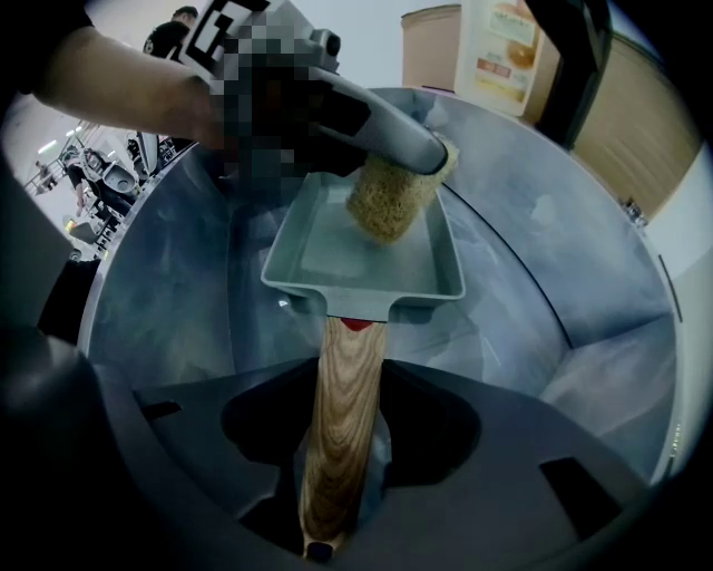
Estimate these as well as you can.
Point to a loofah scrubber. (392, 200)
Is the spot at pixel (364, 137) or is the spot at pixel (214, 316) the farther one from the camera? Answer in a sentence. The spot at pixel (214, 316) is the farther one.
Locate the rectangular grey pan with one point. (335, 251)
